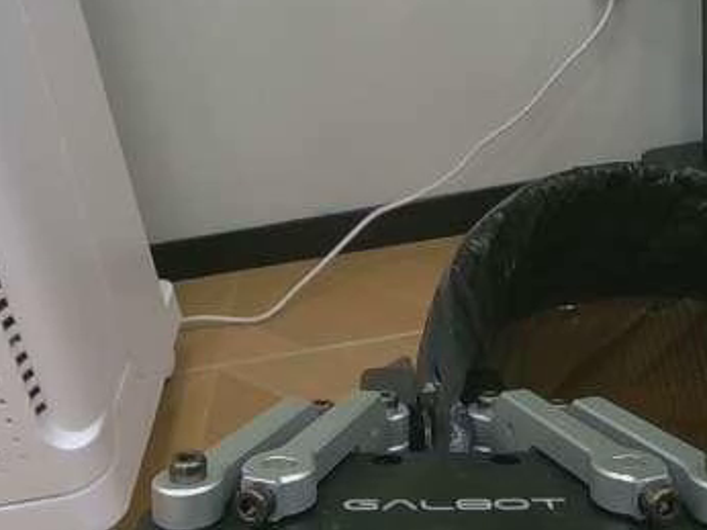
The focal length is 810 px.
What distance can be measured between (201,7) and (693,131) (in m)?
0.675

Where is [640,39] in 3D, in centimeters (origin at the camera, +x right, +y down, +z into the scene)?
(37.6, -29.3, 101.3)

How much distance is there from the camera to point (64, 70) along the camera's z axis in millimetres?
653

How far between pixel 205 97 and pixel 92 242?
42.2 cm

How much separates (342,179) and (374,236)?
93mm

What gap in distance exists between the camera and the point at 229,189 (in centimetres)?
109.2

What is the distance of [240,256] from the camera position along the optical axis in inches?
44.26

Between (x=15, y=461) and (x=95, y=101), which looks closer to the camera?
(x=15, y=461)

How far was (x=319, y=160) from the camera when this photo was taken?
1.077m

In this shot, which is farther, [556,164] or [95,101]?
[556,164]

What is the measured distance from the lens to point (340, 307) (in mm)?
997

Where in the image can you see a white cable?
(426, 191)

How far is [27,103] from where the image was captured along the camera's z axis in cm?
56.6

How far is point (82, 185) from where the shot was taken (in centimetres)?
66.0

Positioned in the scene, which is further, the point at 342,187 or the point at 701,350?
the point at 342,187

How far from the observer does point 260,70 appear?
102.1cm

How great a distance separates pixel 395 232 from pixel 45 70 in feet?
1.939

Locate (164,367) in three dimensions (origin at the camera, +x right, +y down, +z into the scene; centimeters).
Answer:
(-18.7, 10.1, 81.9)
